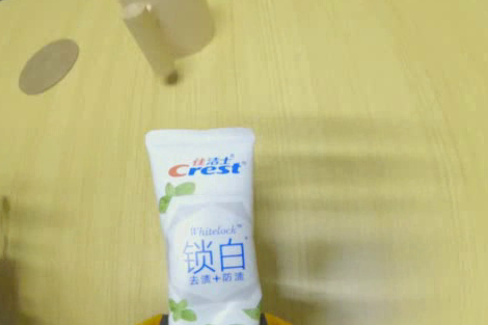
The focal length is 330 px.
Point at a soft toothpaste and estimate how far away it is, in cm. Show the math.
Pixel: (208, 252)
Edge pixels: (167, 287), (260, 283)
Size in the image = √((260 - 167)² + (287 - 283)²) = 93 px
Physical size ≈ 3.6 cm
Distance = focal length × physical size / size in the image = 330 × 3.6 / 93 = 12.8 cm
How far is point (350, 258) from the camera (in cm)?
21.5
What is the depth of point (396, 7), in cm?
28.2
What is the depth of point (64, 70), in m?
0.35
